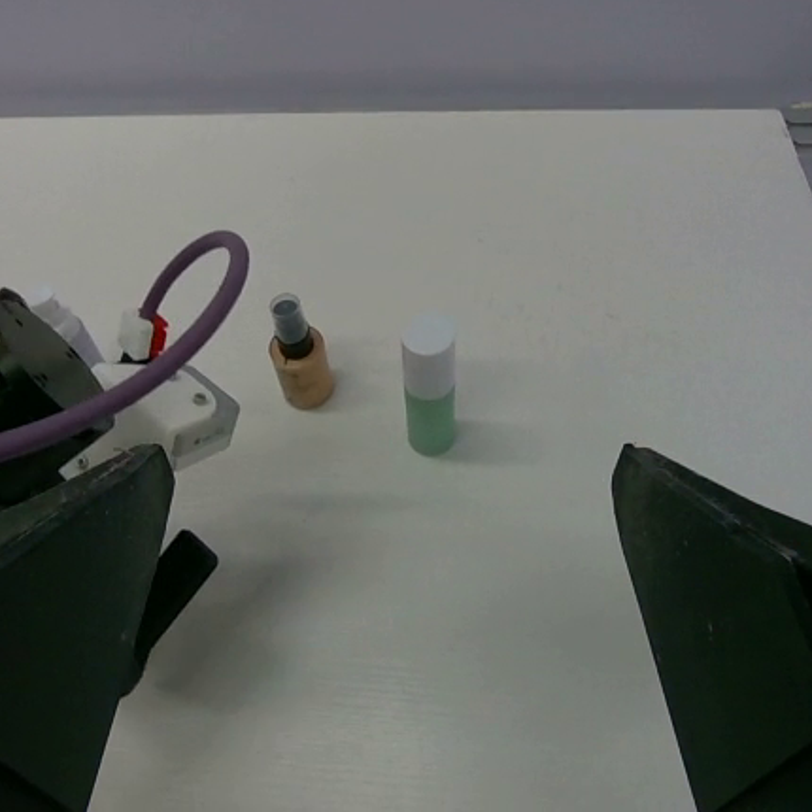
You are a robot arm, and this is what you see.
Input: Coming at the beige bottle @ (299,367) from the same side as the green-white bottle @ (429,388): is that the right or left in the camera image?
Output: right
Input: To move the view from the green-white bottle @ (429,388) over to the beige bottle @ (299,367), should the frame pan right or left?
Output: left
